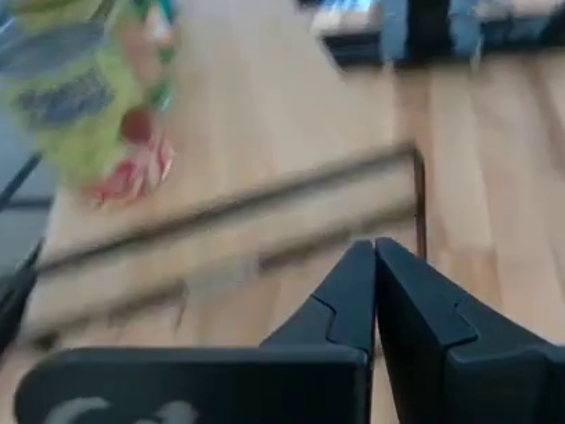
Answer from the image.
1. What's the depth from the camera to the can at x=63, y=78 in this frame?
approx. 20.5 cm
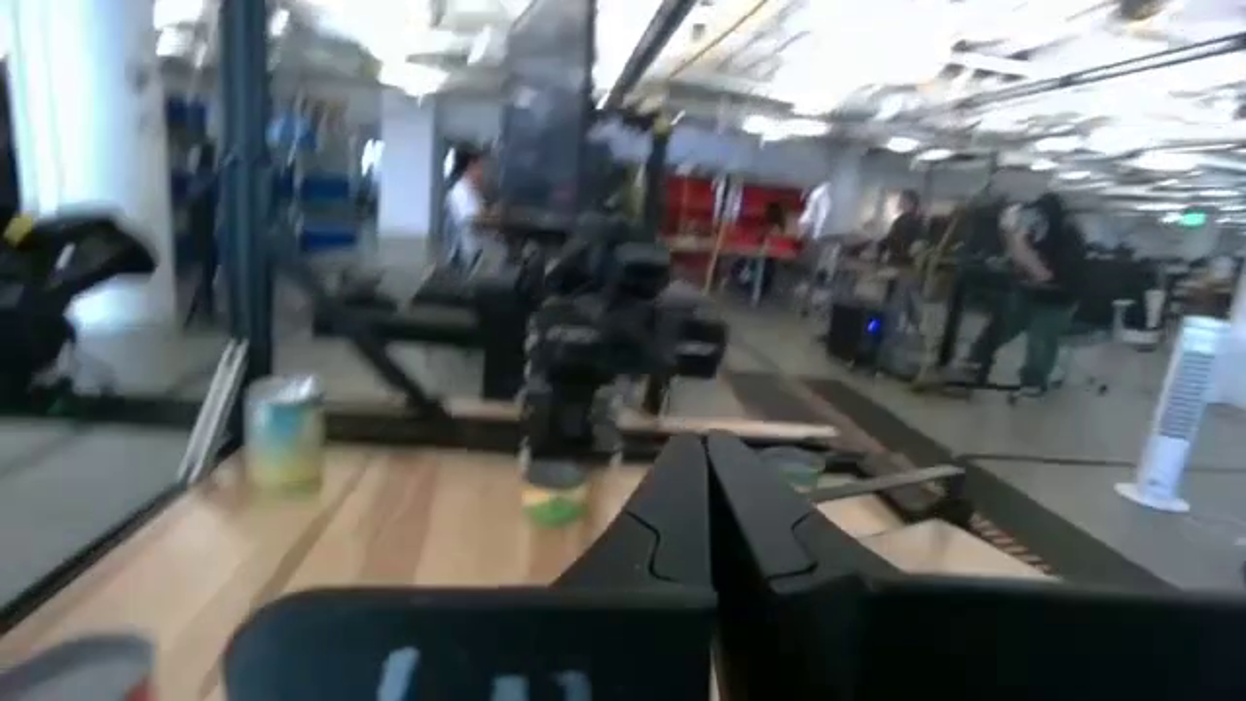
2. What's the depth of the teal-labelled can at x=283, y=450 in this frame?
approx. 58.3 cm
